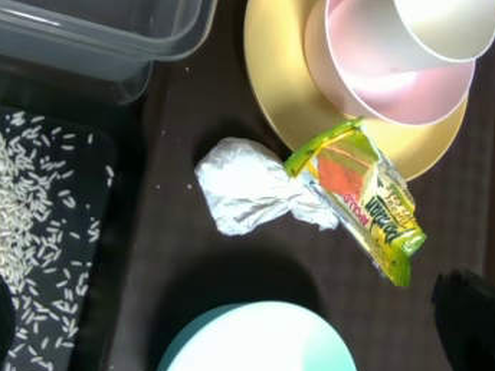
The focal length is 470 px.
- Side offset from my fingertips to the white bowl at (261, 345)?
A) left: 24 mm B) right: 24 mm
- B
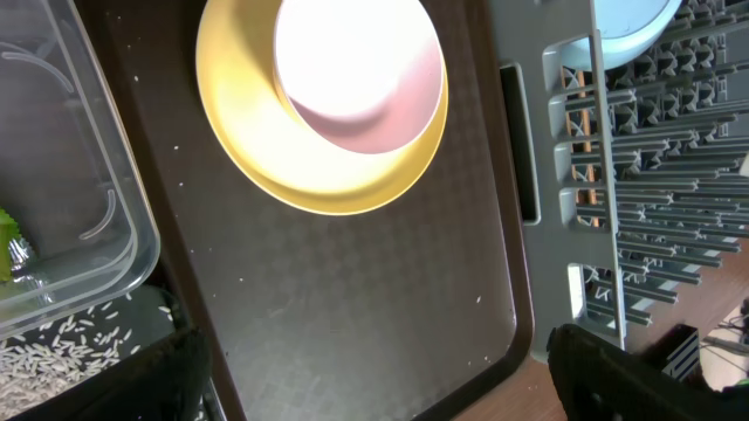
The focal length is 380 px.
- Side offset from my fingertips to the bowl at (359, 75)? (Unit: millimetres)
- left: 13 mm
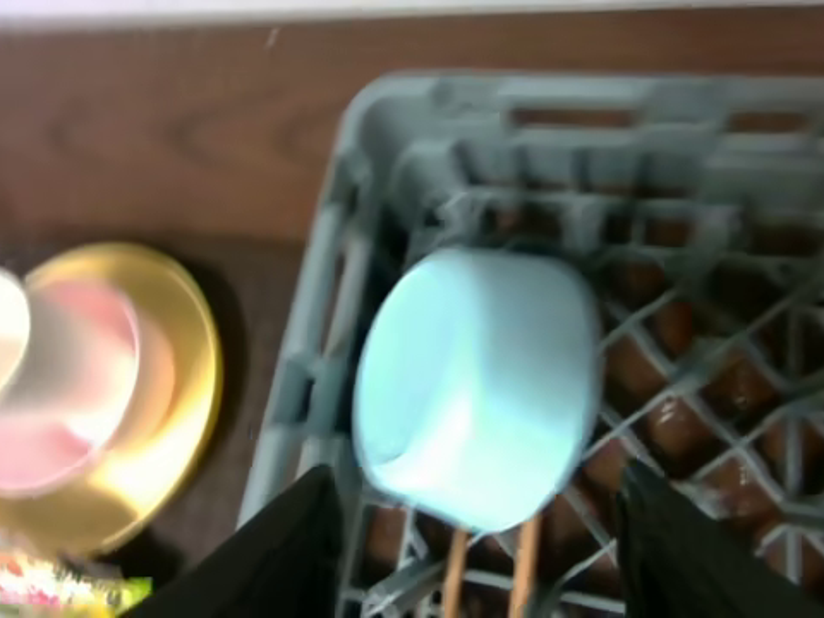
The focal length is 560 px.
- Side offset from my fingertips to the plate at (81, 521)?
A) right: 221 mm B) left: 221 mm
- B
